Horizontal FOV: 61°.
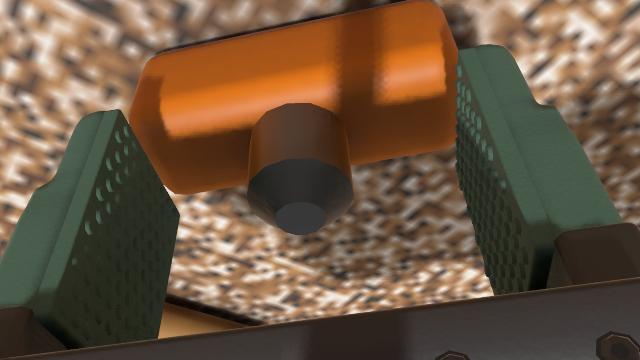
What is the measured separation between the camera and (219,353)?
0.220ft

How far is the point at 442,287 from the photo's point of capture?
0.864 feet

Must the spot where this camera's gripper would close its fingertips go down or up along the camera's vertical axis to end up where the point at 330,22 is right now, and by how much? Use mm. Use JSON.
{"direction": "up", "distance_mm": 34}

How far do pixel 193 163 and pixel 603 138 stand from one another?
146mm

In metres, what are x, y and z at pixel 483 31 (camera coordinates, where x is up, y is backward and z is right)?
(0.045, -0.163, 0.049)

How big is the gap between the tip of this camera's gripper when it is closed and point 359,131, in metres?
0.020

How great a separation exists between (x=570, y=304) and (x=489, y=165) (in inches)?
1.54

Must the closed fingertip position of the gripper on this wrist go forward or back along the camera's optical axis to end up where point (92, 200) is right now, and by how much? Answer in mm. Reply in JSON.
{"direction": "back", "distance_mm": 28}

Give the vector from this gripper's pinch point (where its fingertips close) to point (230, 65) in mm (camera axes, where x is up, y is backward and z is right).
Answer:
(21, -14, -19)

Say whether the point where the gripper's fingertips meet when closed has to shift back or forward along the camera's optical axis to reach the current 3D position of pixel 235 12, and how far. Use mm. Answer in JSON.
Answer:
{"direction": "forward", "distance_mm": 25}

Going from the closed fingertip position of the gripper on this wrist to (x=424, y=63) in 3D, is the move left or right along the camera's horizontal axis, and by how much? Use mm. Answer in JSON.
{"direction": "right", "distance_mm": 30}

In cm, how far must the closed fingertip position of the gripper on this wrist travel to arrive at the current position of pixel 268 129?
0.9

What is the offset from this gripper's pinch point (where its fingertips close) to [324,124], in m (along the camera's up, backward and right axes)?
(0.004, -0.002, 0.006)

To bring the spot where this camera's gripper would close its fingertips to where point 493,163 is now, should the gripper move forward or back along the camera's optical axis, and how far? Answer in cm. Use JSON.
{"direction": "back", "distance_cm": 3.5}

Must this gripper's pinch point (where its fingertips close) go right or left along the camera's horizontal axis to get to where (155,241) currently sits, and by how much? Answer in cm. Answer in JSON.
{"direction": "left", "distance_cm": 3.4}

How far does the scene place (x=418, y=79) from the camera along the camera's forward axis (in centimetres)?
13.3

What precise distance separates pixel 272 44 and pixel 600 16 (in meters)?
0.098

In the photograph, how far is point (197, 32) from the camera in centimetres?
16.0

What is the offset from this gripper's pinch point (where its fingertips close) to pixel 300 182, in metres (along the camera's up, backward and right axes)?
(-0.010, 0.009, 0.000)

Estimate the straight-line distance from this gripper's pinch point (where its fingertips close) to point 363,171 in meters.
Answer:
0.076
